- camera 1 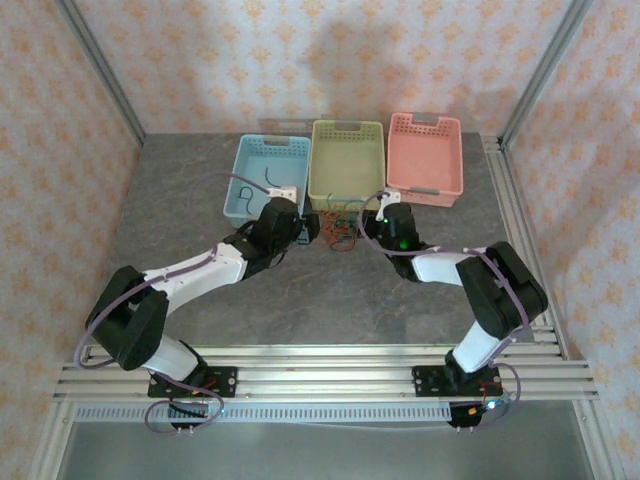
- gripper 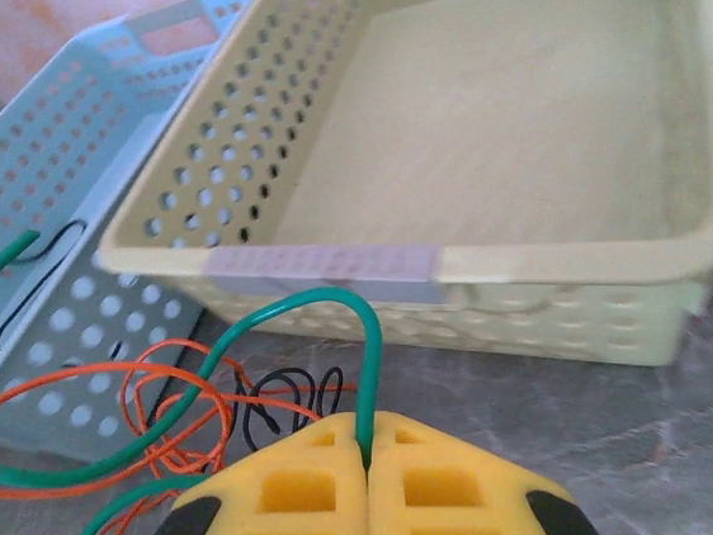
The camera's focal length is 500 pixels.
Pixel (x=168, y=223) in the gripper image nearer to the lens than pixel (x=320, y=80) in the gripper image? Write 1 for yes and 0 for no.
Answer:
1
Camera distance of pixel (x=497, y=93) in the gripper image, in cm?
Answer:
~26.7 cm
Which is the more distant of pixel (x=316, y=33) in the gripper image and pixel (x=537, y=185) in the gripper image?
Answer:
pixel (x=316, y=33) in the gripper image
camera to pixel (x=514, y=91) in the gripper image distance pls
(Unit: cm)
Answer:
~26.1 cm
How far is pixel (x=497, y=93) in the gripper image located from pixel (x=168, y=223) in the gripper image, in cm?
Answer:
~18.4 cm
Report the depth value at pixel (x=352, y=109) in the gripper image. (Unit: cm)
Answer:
~31.5 cm
